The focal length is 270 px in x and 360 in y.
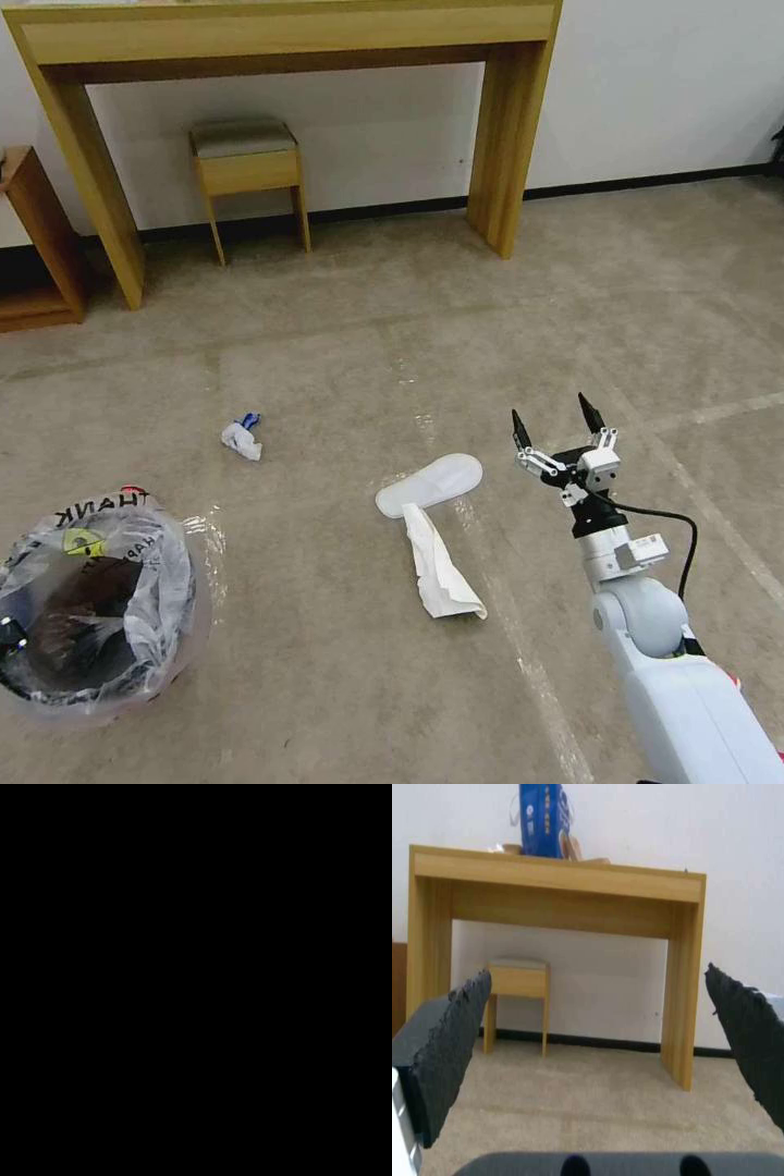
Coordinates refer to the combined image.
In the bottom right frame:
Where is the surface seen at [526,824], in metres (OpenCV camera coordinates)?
(-0.307, -0.580, 1.301)

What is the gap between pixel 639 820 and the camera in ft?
5.544

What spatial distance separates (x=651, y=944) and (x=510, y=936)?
91.5 centimetres

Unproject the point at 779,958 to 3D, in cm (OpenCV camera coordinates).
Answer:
(123.4, -10.7, 175.1)

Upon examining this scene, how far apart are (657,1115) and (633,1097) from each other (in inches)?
5.62

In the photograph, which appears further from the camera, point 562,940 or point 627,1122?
point 562,940

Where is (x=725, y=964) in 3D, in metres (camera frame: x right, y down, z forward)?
(0.887, -0.072, 1.736)

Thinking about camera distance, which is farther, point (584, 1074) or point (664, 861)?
point (664, 861)

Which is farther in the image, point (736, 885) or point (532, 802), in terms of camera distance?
point (736, 885)

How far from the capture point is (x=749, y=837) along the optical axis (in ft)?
5.608

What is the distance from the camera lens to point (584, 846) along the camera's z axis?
1.688 m

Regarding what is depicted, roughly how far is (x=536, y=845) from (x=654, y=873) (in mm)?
586

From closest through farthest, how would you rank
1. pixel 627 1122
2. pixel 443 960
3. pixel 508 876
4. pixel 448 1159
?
pixel 448 1159
pixel 627 1122
pixel 508 876
pixel 443 960

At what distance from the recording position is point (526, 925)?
159.2 centimetres

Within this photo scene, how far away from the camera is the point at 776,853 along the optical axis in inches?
67.64

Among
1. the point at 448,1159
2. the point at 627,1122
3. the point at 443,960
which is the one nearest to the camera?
the point at 448,1159

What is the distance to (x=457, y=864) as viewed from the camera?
1.240 m

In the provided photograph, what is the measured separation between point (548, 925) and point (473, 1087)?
799mm

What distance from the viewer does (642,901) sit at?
159.7 cm

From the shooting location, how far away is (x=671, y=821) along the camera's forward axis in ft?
5.559

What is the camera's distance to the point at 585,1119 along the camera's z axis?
1001mm

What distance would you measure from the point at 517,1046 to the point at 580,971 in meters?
0.536

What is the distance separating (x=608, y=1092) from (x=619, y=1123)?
0.218m
